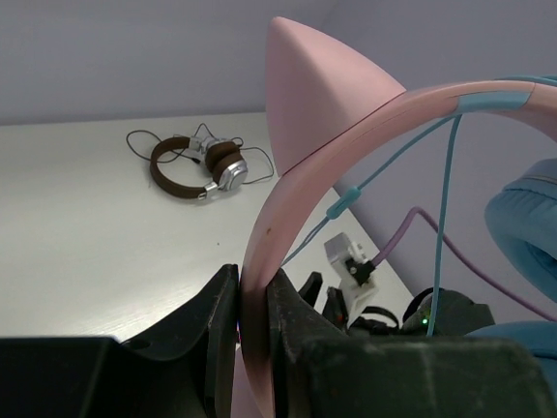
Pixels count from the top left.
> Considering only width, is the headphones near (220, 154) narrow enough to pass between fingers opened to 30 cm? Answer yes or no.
Yes
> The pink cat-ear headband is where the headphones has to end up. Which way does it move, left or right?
Right
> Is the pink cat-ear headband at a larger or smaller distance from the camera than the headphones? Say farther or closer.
Closer
